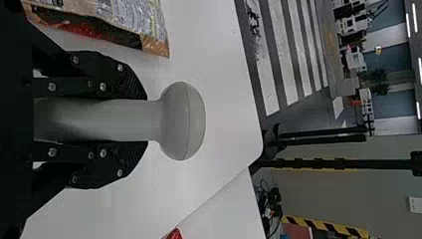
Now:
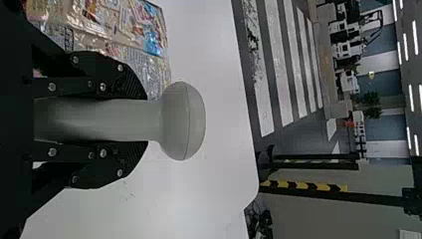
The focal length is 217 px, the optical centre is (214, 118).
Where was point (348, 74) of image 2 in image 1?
[354, 50]
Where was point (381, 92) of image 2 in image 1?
[389, 67]
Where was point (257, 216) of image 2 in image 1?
[265, 193]
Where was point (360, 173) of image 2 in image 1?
[368, 144]
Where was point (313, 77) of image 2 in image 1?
[317, 55]
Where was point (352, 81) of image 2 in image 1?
[358, 57]
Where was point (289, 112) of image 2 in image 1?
[293, 91]
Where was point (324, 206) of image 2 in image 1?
[333, 180]
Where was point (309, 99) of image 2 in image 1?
[313, 77]
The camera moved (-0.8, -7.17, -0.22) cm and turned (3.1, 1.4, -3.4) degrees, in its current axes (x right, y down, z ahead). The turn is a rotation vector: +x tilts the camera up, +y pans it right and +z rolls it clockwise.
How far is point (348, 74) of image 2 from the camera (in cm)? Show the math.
Match in image 1: (354, 50)
Lens distortion: small
Corrected for the turn = (354, 50) rotated by (-3.1, -1.4, 3.4) degrees = (348, 72)
Disparity in y = 72 − 74 = -2 px, too small to triangulate
Depth by eye ≈ 792.3 cm
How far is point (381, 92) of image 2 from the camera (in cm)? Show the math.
Match in image 1: (389, 67)
Lens distortion: small
Corrected for the turn = (389, 67) rotated by (-3.1, -1.4, 3.4) degrees = (381, 90)
Disparity in y = 90 − 92 = -2 px, too small to triangulate
Depth by eye ≈ 1127.7 cm
